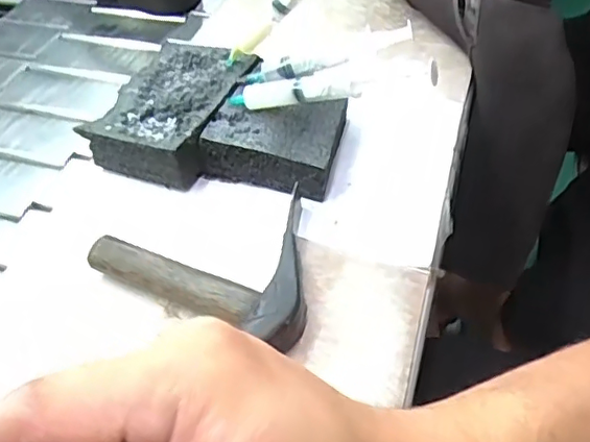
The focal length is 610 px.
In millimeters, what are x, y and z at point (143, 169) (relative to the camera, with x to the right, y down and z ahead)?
(-103, -35, 413)

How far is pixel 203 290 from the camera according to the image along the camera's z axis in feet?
1.095

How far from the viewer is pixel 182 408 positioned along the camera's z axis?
0.148 m

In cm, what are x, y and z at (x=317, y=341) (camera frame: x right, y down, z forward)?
(1.3, 6.6, 33.2)

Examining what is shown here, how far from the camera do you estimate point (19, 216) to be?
19.35 inches

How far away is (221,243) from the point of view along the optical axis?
423 millimetres

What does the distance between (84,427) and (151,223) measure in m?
0.278

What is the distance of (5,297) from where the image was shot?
42.6cm

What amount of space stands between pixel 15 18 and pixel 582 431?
0.750 m

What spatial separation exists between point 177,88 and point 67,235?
0.136 m

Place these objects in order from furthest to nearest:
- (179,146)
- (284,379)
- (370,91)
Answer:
(370,91), (179,146), (284,379)

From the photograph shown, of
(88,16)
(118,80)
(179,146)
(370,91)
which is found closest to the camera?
(179,146)

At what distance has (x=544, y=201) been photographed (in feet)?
1.883

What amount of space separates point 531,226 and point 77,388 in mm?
525

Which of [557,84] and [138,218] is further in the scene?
[557,84]

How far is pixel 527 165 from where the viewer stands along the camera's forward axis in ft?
1.825

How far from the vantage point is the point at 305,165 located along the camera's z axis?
1.273 feet

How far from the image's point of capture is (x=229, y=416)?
145 mm

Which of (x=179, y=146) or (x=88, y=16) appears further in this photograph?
(x=88, y=16)

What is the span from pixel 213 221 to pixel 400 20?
0.280 m

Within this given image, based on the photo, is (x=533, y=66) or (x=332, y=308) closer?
(x=332, y=308)

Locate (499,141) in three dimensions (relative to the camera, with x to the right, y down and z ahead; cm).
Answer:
(18.4, -7.2, 54.8)

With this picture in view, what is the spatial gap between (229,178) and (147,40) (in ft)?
1.094
